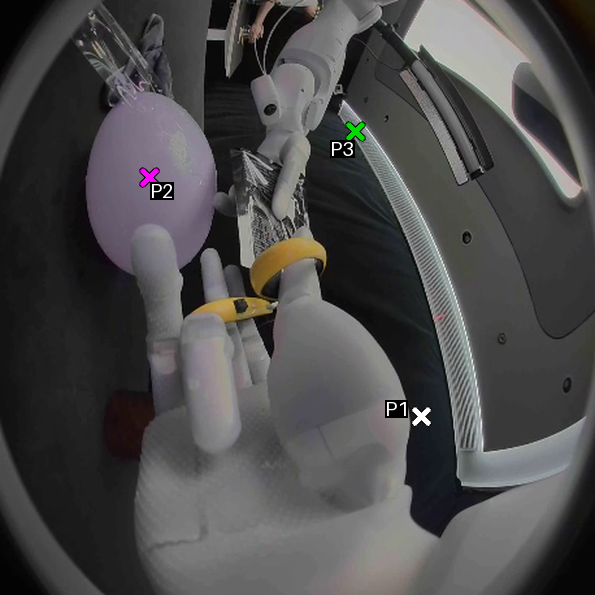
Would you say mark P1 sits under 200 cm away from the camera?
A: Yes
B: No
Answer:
A
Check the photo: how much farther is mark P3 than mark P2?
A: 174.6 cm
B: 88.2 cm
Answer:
A
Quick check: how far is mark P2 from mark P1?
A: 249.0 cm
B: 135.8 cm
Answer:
B
